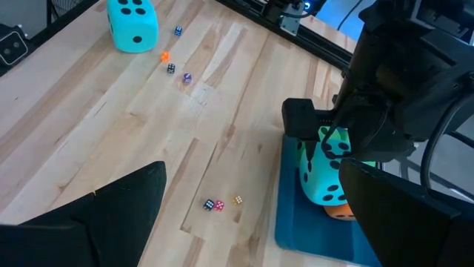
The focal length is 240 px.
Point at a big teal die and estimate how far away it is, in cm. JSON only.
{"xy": [132, 15], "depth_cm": 43.0}
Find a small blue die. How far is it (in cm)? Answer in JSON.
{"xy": [178, 30], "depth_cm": 55.8}
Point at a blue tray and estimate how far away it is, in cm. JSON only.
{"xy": [316, 234], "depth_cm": 44.3}
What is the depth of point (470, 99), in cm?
19.0
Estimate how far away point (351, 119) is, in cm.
29.4
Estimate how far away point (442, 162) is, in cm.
205.0
